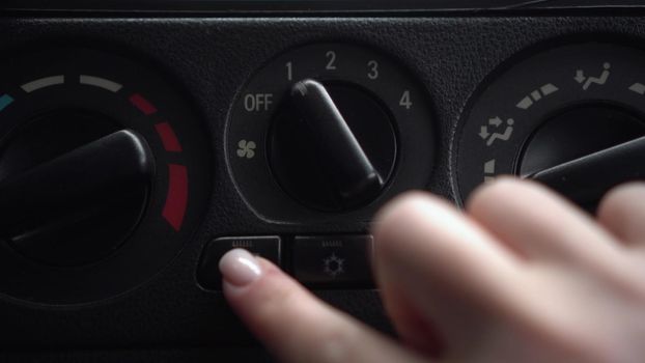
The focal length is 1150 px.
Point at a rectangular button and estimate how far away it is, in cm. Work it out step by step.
Position in the image: (229, 244)
Opposite edges: (197, 270), (279, 238)
Size in the image = sqrt((279 - 197)^2 + (270 - 238)^2) = 88 px
Actual size: about 2.4 cm
Distance = focal length * actual size / size in the image = 1150 * 2.4 / 88 = 31.4 cm
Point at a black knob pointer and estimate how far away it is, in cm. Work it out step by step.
Position in the image: (332, 145)
Opposite edges: (303, 81), (359, 205)
Size in the image = sqrt((359 - 303)^2 + (205 - 81)^2) = 136 px
Actual size: about 3.7 cm
Distance = focal length * actual size / size in the image = 1150 * 3.7 / 136 = 31.3 cm
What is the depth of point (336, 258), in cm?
31.1
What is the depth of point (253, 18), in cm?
32.7
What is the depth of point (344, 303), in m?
0.313
